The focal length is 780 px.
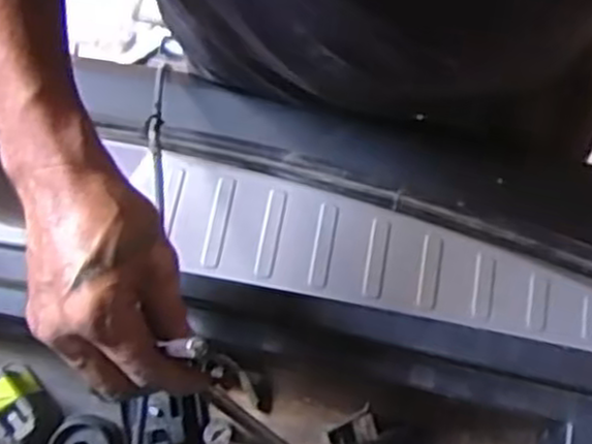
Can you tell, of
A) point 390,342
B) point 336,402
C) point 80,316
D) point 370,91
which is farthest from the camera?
point 336,402

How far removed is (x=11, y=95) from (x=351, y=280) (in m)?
0.272

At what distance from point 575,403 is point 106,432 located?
32.1 cm

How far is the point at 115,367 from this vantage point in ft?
1.346

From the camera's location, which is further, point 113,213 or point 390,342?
point 390,342

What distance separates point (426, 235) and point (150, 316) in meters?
0.241

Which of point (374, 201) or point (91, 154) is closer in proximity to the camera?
point (91, 154)

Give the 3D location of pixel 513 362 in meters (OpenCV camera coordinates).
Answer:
(0.136, 0.088, 0.483)

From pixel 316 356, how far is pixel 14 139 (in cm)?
22.9

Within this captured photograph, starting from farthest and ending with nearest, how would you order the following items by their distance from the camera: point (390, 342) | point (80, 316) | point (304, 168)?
point (304, 168) → point (390, 342) → point (80, 316)

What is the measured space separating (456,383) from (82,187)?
26.5 cm

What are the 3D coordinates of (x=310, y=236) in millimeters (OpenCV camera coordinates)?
(11, 11, 583)

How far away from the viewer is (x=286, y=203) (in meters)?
0.591

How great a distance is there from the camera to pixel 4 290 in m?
0.543

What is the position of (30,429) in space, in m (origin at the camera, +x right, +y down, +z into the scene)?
(-0.187, 0.146, 0.563)

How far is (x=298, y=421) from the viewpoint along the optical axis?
1.858ft

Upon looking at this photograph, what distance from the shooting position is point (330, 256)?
1.895 feet

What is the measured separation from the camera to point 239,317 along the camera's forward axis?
1.618ft

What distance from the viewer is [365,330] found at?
0.485m

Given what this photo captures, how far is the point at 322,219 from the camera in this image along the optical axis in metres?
0.586

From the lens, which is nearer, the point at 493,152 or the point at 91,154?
the point at 91,154

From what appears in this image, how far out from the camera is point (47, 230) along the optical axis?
409mm

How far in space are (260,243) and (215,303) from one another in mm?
106
